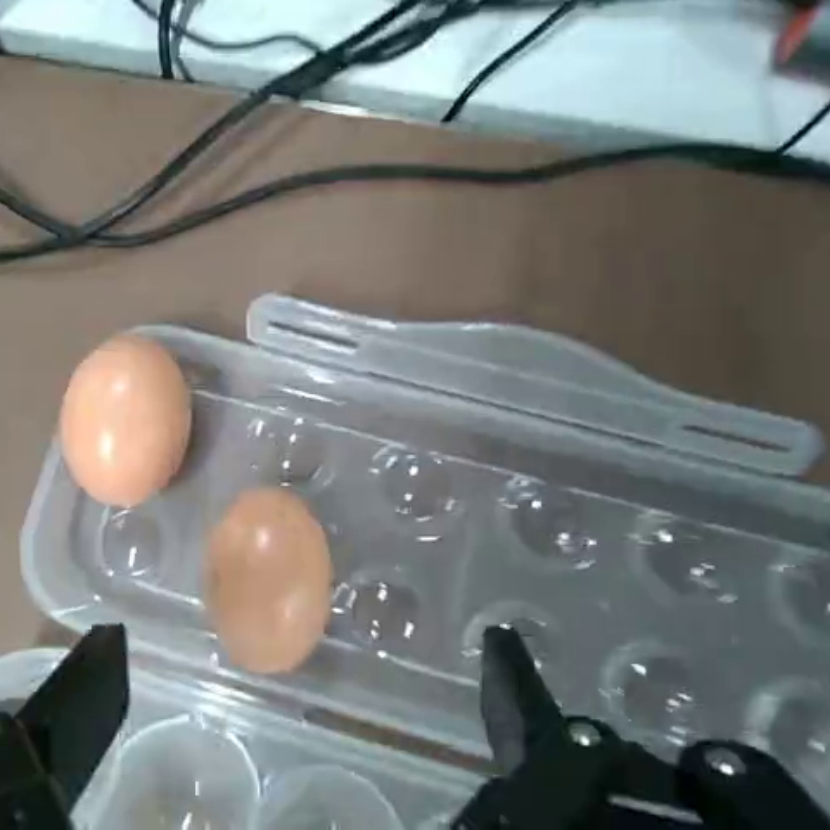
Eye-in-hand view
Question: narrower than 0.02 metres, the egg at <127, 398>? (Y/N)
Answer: N

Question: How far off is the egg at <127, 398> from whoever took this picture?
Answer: Around 0.217 metres

